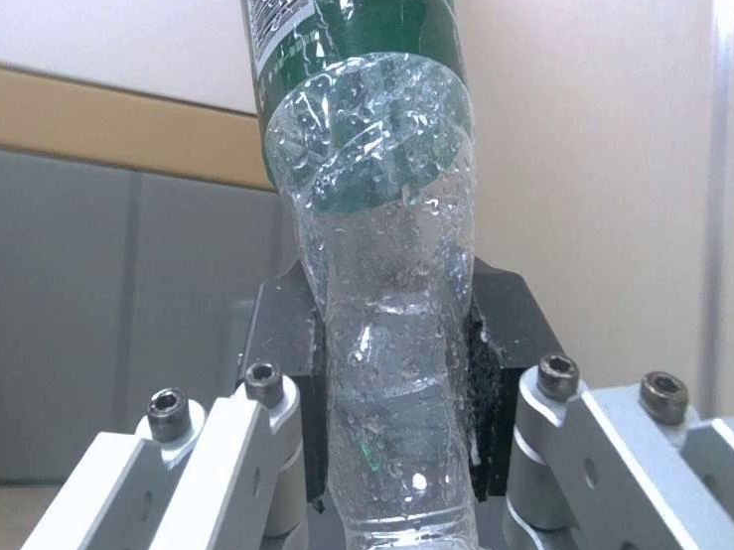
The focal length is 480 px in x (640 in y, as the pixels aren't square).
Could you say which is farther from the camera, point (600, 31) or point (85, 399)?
point (85, 399)

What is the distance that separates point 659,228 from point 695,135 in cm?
14.1

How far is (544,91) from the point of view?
1201 millimetres

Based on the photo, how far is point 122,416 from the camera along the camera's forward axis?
161.2 cm

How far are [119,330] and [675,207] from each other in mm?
1599

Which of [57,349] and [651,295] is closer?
[651,295]

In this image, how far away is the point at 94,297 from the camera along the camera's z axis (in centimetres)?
159.2

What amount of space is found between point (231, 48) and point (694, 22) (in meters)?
1.436

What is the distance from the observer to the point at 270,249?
1.752 metres

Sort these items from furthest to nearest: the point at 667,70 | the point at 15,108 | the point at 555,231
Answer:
1. the point at 15,108
2. the point at 555,231
3. the point at 667,70

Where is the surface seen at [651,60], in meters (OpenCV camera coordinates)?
(0.526, -0.300, 0.919)

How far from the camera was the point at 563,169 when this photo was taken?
3.804ft

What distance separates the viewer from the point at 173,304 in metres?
1.663

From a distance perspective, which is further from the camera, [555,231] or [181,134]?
[181,134]

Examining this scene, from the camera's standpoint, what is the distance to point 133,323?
64.08 inches

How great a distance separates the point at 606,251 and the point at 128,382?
4.875 feet

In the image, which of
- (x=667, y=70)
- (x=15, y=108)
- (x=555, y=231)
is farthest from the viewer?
(x=15, y=108)

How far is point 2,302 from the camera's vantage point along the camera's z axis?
1512 millimetres

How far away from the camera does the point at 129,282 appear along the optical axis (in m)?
1.623

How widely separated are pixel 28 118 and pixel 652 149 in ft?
5.834

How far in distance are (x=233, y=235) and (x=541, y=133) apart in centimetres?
105.4

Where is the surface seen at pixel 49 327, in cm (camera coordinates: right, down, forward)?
(-106.6, 13.2, 155.3)

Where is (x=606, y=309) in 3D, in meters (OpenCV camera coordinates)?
(0.512, 0.055, 1.065)
